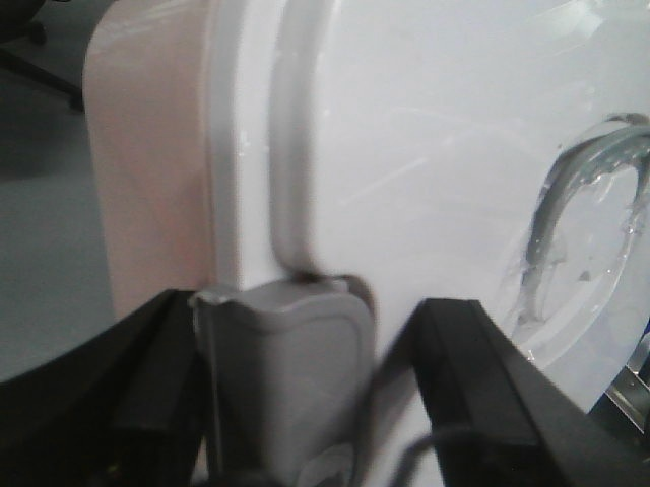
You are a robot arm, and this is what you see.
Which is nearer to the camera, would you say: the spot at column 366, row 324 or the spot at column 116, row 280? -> Depth-wise, of the spot at column 366, row 324 and the spot at column 116, row 280, the nearer is the spot at column 366, row 324.
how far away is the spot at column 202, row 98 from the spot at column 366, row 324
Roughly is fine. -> A straight line from the spot at column 366, row 324 to the spot at column 202, row 98 would be 5 cm long.
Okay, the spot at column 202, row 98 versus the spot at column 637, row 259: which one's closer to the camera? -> Of the spot at column 637, row 259 and the spot at column 202, row 98, the one nearer the lens is the spot at column 202, row 98.
